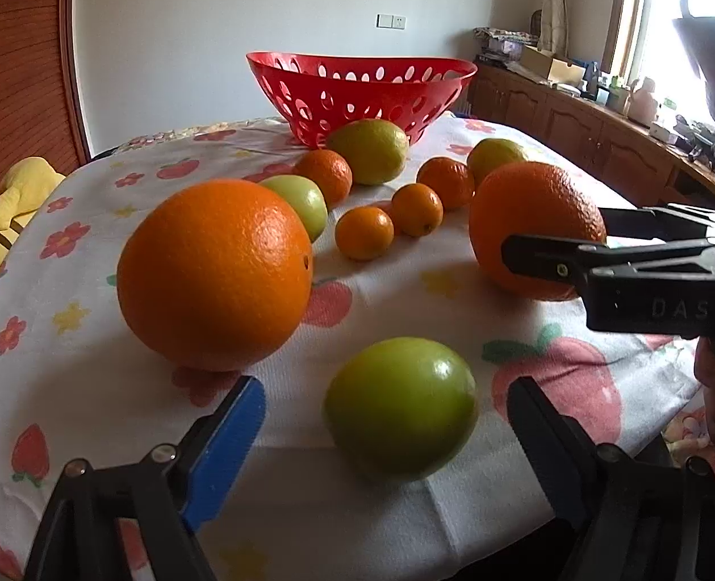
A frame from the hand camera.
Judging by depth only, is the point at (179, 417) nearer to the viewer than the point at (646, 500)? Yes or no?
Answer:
No
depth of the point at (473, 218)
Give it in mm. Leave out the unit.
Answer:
178
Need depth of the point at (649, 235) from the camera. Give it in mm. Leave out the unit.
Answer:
147
